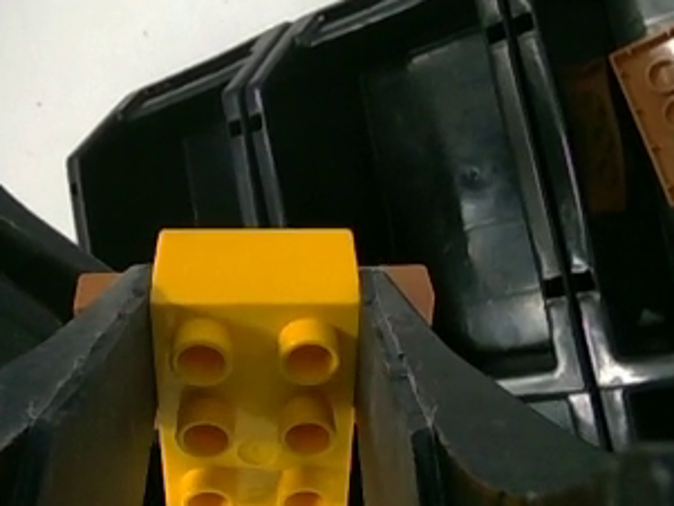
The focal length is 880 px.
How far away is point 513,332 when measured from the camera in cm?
38.5

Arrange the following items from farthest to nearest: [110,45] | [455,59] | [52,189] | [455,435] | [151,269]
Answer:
[52,189] → [110,45] → [455,59] → [151,269] → [455,435]

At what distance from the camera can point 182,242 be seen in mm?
140

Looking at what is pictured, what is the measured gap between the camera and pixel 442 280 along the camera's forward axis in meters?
0.403

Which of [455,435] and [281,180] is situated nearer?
[455,435]

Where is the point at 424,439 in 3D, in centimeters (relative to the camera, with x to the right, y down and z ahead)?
(0.8, 1.6, 8.0)

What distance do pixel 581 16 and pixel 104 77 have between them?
1.012 ft

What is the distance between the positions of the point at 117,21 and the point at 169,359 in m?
0.432

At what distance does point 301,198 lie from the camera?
0.370 meters

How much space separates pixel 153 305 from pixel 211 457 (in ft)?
0.097

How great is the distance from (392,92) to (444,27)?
4.4 cm

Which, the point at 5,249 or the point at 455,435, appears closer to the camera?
the point at 455,435

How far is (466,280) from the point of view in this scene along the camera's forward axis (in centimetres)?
39.6

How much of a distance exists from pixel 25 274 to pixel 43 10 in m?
0.458

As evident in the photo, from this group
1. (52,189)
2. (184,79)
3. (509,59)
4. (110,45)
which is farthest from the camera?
(52,189)

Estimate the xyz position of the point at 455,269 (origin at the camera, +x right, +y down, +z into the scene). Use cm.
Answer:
(5.3, 0.7, 39.9)

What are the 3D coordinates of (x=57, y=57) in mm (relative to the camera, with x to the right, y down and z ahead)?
(-183, -128, 558)

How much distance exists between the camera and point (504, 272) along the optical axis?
0.385m

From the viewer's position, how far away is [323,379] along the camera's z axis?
13.4 centimetres

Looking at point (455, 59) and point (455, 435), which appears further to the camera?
point (455, 59)

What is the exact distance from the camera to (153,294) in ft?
0.432

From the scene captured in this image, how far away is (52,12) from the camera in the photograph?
55.6 centimetres

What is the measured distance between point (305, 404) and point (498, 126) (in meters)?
0.265
